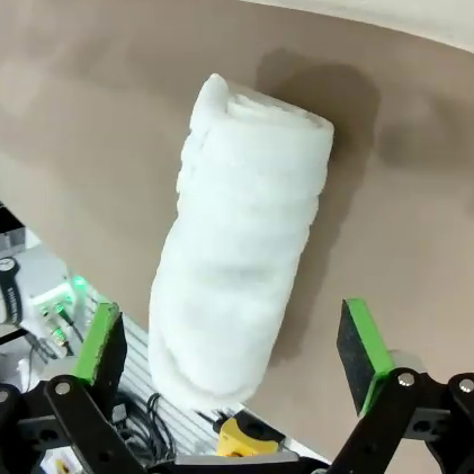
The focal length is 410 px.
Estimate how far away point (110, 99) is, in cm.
36.1
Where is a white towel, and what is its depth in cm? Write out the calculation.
Pixel: (239, 273)
Opposite edges: (167, 233), (297, 268)
Size in the image = √((297 - 167)² + (268 - 233)²) = 135 px
Real size ≈ 7.7 cm
Depth = focal length × real size / size in the image = 410 × 7.7 / 135 = 23.4 cm
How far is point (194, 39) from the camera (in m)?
0.29
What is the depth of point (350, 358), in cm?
13.2
